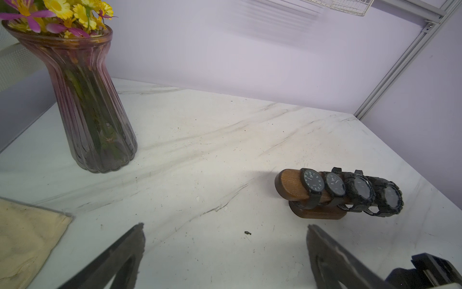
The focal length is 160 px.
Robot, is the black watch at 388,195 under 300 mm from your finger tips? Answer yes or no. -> no
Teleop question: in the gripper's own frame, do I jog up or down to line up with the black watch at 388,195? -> down
